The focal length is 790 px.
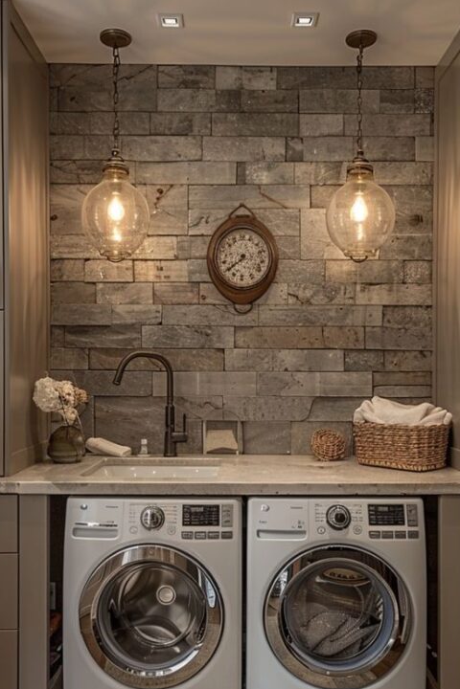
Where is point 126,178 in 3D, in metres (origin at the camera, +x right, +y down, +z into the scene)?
(-0.41, -0.66, 3.19)

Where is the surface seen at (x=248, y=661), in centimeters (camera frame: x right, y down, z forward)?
(6, 110, 266)

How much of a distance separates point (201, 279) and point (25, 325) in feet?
2.70

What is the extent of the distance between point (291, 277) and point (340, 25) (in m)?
1.02

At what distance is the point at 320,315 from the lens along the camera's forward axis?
3.49 metres

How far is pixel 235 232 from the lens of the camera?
3.49 metres

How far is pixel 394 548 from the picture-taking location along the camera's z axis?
264 centimetres

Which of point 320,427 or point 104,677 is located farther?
point 320,427

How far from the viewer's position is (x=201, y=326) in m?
3.50

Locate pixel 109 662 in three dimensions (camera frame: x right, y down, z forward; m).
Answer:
(-0.41, 1.09, 2.64)

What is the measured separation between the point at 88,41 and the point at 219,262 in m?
1.03

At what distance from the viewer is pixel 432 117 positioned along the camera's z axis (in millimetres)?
3512

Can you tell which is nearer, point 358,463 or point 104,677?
point 104,677

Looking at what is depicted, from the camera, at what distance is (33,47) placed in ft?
10.7

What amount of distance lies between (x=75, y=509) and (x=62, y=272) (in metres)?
1.22

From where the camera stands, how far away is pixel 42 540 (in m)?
2.73

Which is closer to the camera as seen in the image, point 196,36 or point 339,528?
point 339,528

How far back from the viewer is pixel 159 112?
11.6ft

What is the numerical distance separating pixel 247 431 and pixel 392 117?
4.98ft

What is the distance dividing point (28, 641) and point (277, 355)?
156cm

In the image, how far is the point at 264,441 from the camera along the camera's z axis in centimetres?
347
